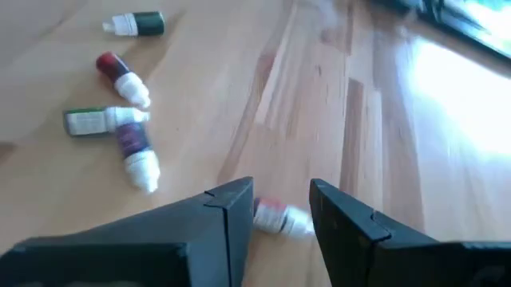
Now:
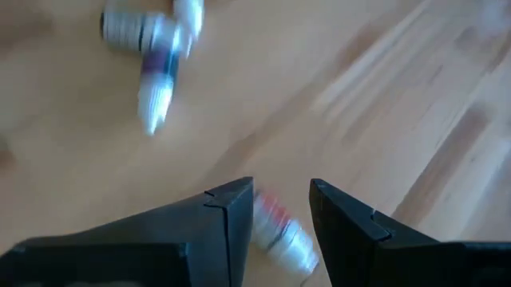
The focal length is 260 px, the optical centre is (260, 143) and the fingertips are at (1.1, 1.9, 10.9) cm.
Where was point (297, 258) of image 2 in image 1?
[302, 228]
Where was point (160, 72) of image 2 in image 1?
[140, 146]
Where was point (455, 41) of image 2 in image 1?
[320, 41]
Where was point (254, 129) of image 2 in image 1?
[224, 158]
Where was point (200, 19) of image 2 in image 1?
[147, 95]
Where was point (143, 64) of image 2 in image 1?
[120, 146]
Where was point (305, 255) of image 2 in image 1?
[309, 226]
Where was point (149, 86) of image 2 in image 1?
[136, 160]
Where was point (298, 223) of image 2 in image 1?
[296, 208]
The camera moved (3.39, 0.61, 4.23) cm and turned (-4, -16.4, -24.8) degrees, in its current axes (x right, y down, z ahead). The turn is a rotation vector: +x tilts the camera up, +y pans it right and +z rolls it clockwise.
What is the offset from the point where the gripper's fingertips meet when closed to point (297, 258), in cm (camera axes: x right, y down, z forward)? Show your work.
In image 1: (302, 228)
Lens distortion: small
With the camera's turn undone = (302, 228) rotated by (4, 16.4, 24.8) degrees = (341, 240)
Parallax in x = 341 - 297 = 44 px
Pixels from centre = 341 - 260 = 81 px
Depth = (focal length * move right - pixels from centre * move ahead) / parallax = (260 * 3.39 - 81 * 4.23) / 44 = (881.4 - 342.63) / 44 = 538.77 / 44 = 12.2 cm
Right of the camera = (x - centre x) * depth / focal length = (297 - 260) * 12.2 / 260 = 1.7 cm
Down from the camera = (y - centre y) * depth / focal length = (258 - 143) * 12.2 / 260 = 5.4 cm
From the fingertips = (right, down, depth) - fingertips = (1.7, 5.4, 12.2) - (1.1, 1.9, 10.9) = (0.6, 3.5, 1.3) cm
Is that point where the fingertips would close? no
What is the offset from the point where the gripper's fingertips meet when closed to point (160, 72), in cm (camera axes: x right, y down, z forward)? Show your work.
In image 1: (140, 146)
Lens distortion: small
With the camera's turn undone = (140, 146) rotated by (4, 16.4, 24.8) degrees = (232, 97)
Parallax in x = 232 - 160 = 72 px
Pixels from centre = 232 - 260 = -28 px
Depth = (focal length * move right - pixels from centre * move ahead) / parallax = (260 * 3.39 - (-28) * 4.23) / 72 = (881.4 - (-118.44)) / 72 = 999.84 / 72 = 13.9 cm
Right of the camera = (x - centre x) * depth / focal length = (160 - 260) * 13.9 / 260 = -5.3 cm
Down from the camera = (y - centre y) * depth / focal length = (72 - 143) * 13.9 / 260 = -3.8 cm
From the fingertips = (right, down, depth) - fingertips = (-5.3, -3.8, 13.9) - (1.1, 1.9, 10.9) = (-6.4, -5.7, 3.0) cm
Is that point where the fingertips would close? no
